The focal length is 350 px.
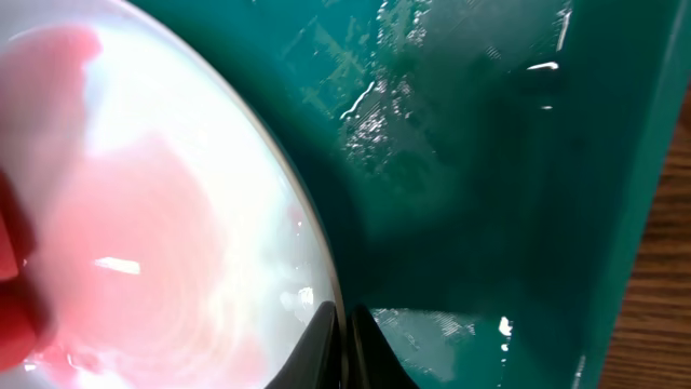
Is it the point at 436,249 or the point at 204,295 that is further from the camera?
the point at 204,295

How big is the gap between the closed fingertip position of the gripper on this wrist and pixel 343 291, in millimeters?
11

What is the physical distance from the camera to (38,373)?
14.6 cm

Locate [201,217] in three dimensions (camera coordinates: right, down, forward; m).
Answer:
(-0.043, 0.007, 0.107)

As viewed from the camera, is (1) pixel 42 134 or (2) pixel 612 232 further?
(1) pixel 42 134

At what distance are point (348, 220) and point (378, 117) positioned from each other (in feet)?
0.096

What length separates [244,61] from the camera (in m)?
0.093

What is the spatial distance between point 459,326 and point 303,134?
69 mm

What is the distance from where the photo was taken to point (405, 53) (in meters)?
0.083

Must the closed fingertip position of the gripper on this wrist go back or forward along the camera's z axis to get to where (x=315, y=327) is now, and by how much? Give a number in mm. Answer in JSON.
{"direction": "back", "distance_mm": 19}

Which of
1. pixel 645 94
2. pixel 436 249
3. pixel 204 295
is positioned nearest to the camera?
pixel 645 94

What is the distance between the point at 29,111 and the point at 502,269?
0.154 meters

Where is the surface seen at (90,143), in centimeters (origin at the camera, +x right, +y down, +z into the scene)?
(-8.0, -1.6, 11.1)

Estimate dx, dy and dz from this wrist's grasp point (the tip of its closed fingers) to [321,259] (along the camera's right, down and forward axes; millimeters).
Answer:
(-6, -16, 5)

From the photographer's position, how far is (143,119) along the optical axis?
10.3 centimetres

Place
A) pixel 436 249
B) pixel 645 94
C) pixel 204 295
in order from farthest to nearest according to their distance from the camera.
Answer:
pixel 204 295
pixel 436 249
pixel 645 94

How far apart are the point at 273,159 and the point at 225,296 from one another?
0.162 feet

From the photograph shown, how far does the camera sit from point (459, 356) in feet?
0.330

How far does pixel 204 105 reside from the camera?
97mm

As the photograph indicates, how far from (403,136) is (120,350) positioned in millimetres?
132

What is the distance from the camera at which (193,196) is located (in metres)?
0.105

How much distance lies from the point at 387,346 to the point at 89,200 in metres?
0.110

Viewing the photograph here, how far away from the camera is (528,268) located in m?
0.089

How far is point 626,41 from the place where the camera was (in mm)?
69

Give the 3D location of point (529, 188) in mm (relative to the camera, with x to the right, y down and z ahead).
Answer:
(45, -1, 84)

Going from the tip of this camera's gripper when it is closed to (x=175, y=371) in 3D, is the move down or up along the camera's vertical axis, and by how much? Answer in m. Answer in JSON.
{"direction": "down", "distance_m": 0.030}

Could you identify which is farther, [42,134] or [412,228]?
[42,134]
